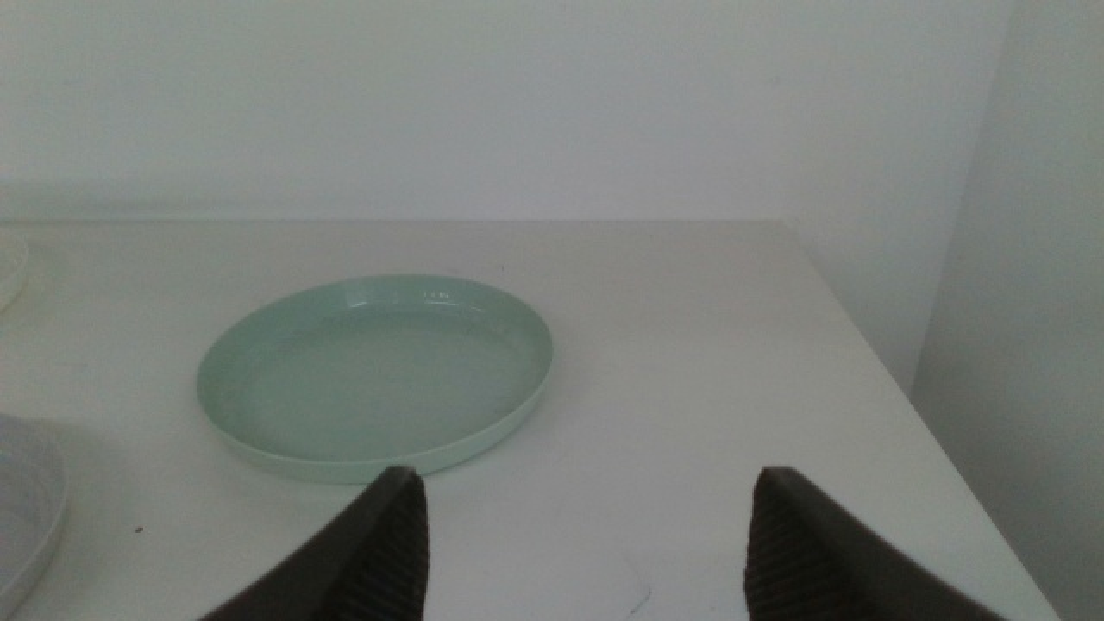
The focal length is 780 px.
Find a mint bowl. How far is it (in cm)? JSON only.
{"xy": [375, 375], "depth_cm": 44.5}
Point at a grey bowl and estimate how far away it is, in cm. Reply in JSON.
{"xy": [26, 501], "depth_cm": 35.2}
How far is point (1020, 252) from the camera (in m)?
0.559
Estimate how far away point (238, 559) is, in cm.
32.6
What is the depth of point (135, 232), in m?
0.613
